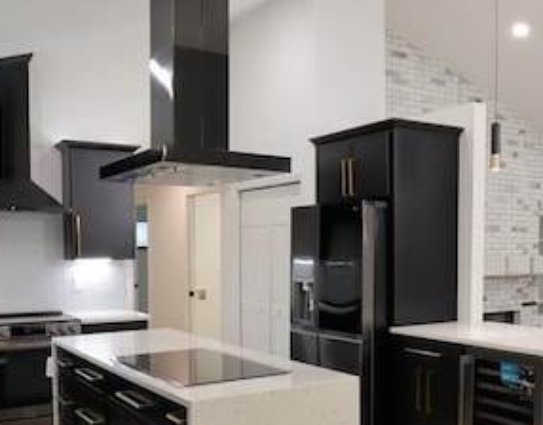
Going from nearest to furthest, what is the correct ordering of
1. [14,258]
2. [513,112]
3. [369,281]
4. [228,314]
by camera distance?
[369,281] → [14,258] → [228,314] → [513,112]

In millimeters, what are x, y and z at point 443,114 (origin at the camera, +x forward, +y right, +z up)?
(5141, 1248, 697)

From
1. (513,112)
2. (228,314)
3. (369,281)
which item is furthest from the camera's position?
(513,112)

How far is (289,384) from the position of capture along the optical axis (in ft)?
8.77

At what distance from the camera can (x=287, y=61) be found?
234 inches

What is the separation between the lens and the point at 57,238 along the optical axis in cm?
559

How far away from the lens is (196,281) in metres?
7.40

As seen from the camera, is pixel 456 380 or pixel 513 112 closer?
pixel 456 380

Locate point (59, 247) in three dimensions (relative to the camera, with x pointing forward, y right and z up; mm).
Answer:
(5590, -1834, -308)

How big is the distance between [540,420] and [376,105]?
2.98 m

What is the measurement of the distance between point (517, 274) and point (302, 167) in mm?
3282

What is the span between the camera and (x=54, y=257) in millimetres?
5569

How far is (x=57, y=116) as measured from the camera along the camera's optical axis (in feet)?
18.7

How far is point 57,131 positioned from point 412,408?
144 inches

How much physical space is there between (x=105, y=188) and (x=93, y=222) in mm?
306

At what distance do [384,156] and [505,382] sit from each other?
1.69m

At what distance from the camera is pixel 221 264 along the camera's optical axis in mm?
6736

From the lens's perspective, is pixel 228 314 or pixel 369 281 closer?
pixel 369 281

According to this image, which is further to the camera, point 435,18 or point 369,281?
point 435,18

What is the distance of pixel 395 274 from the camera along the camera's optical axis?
4.62 meters

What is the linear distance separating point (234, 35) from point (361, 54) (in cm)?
153

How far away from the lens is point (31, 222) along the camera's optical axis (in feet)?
18.0

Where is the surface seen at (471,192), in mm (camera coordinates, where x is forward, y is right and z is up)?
(4978, 1428, 122)
